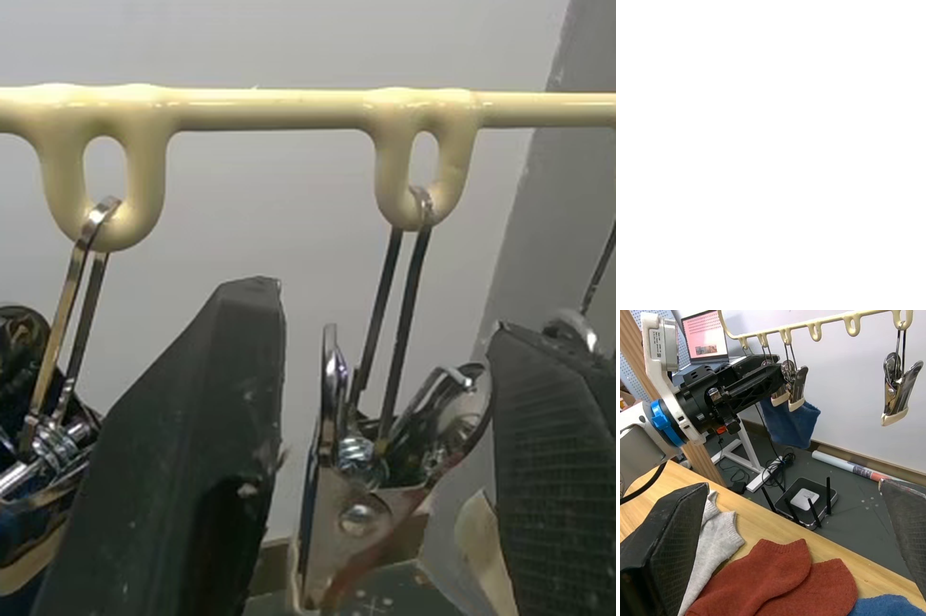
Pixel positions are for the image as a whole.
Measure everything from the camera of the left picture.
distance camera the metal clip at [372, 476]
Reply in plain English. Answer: The picture puts the metal clip at [372, 476] at a depth of 10.4 centimeters.
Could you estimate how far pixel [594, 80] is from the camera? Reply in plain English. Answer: From the viewpoint of this photo, pixel [594, 80] is 87.5 centimeters away.
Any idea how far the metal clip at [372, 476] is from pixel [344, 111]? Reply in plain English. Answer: Measured point to point, the metal clip at [372, 476] and pixel [344, 111] are 6.2 centimeters apart.
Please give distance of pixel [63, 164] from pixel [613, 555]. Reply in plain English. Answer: The Euclidean distance from pixel [63, 164] to pixel [613, 555] measures 7.7 centimeters.
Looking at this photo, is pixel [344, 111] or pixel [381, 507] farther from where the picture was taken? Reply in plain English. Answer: Of pixel [344, 111] and pixel [381, 507], the one farther from the camera is pixel [344, 111].
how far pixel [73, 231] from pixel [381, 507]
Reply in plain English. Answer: Pixel [73, 231] and pixel [381, 507] are 5.7 centimeters apart.
